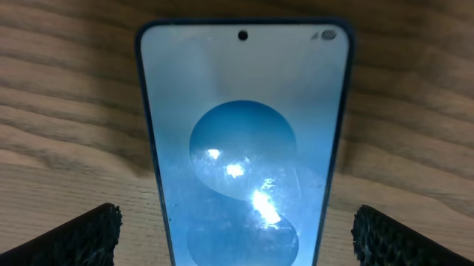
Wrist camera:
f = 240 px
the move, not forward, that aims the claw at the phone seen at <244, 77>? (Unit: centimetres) Right: 0.3 cm, then up: 5.2 cm
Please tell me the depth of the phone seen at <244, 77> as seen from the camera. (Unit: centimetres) About 8.5 cm
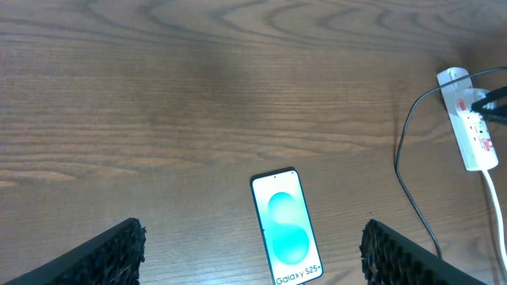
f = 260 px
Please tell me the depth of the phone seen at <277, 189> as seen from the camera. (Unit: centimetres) About 37.8 cm
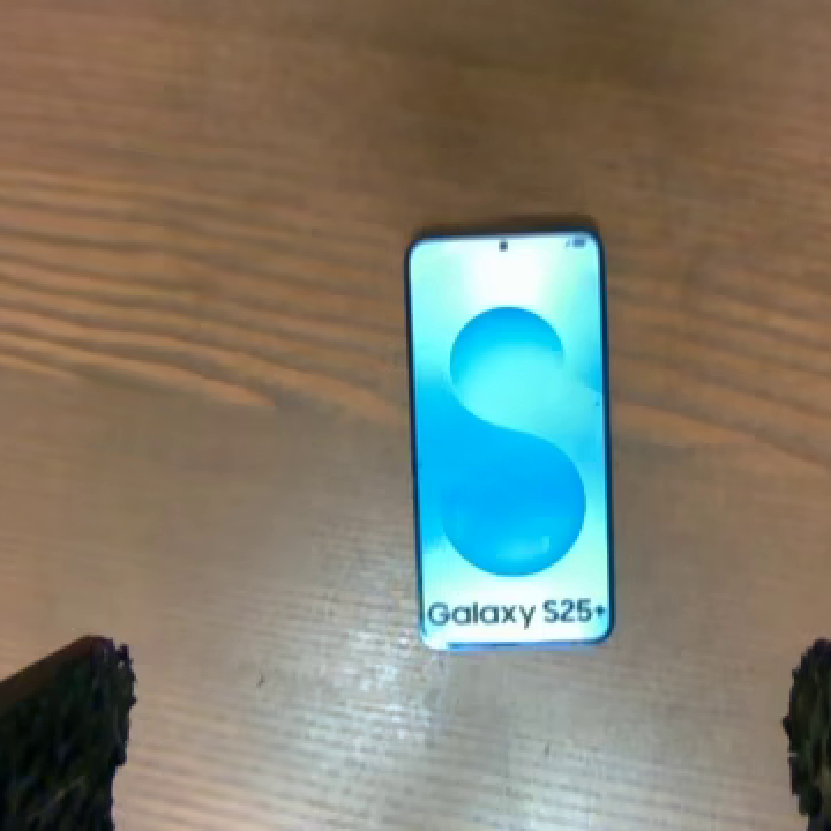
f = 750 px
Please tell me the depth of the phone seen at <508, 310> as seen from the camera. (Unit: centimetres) About 28.1 cm
